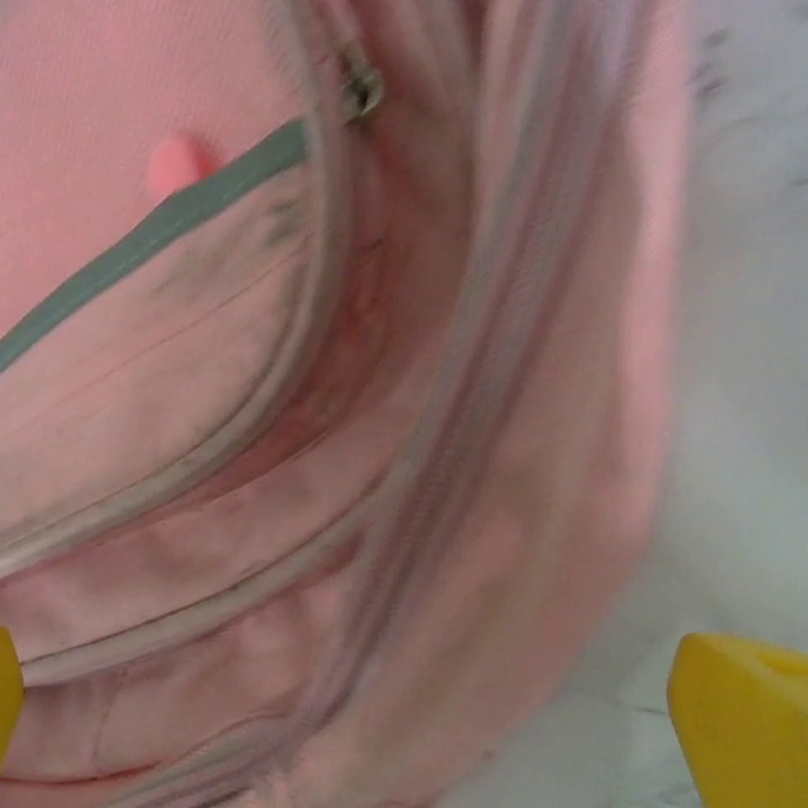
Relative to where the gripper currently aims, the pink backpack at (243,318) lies 0.02 meters to the left and 0.03 meters up.
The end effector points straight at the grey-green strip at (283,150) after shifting 0.01 meters to the left and 0.06 meters up.
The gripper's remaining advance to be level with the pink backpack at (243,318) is 0.06 meters.
